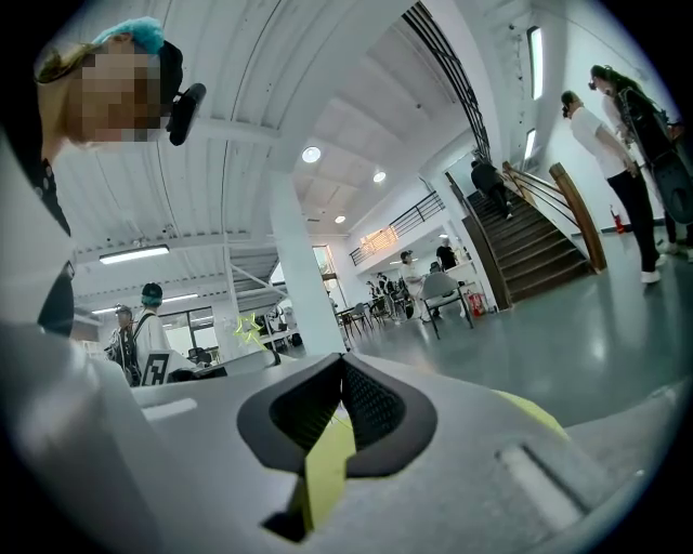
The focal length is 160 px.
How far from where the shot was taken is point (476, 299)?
186.5 centimetres

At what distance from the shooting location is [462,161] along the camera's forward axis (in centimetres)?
510.3

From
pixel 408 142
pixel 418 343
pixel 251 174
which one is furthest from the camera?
pixel 408 142

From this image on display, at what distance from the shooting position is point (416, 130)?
4.827m

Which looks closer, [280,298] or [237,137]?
[237,137]

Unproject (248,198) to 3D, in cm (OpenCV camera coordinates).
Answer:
(-134.7, -103.4, 200.1)

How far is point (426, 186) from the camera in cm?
591.2

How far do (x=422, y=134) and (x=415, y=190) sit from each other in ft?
7.460

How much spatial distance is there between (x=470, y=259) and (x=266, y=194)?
2838 mm

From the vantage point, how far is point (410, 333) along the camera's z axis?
2518 millimetres

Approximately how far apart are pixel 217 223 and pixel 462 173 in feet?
26.371

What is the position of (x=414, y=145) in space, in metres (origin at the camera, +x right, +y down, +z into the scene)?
(2.701, -4.925, 5.163)

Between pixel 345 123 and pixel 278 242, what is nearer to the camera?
pixel 278 242

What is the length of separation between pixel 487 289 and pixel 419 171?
613.5 centimetres

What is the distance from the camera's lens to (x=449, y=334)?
1.758 m

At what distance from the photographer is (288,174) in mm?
1589

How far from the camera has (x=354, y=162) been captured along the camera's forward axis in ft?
18.661

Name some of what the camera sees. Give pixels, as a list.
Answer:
- staircase [530, 243]
- star [250, 324]
